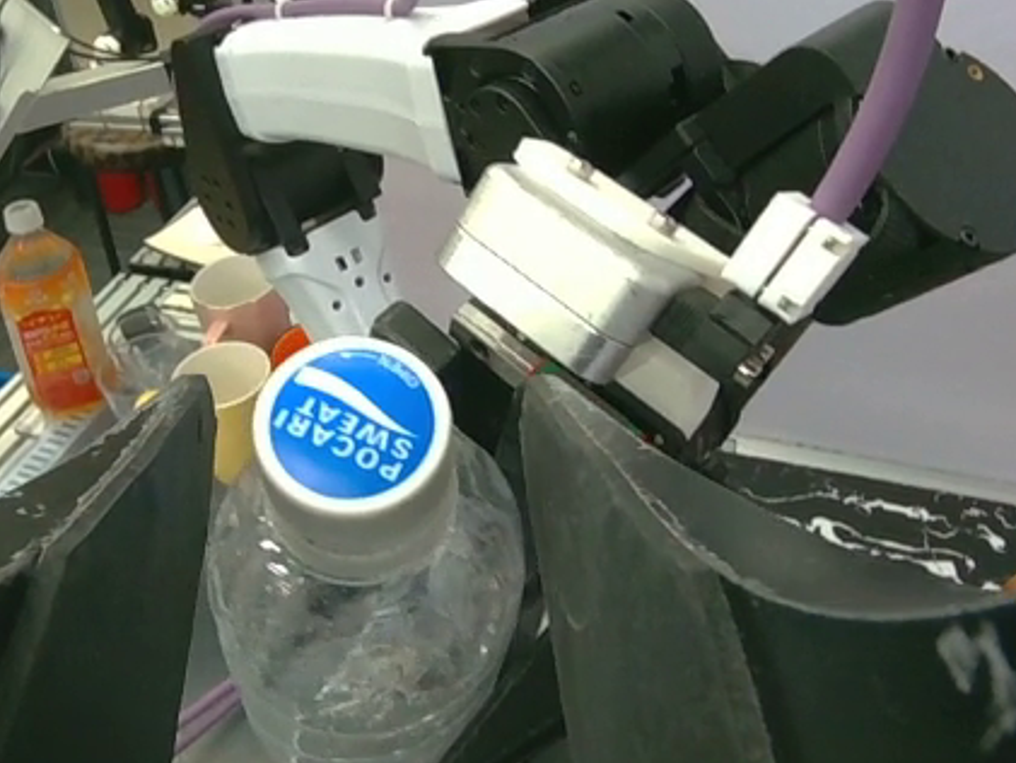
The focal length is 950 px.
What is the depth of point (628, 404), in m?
0.21
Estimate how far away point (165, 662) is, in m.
0.11
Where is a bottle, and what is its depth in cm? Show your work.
Pixel: (42, 278)
Edge pixels: (16, 201), (80, 413)
Size in the image = sqrt((80 - 16)^2 + (413 - 201)^2) = 221 px
Actual size: about 20.9 cm
Distance from the camera = focal length * actual size / size in the image = 950 * 20.9 / 221 = 89.8 cm
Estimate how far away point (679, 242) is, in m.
0.18
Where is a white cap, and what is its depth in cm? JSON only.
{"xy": [20, 218], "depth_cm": 82.3}
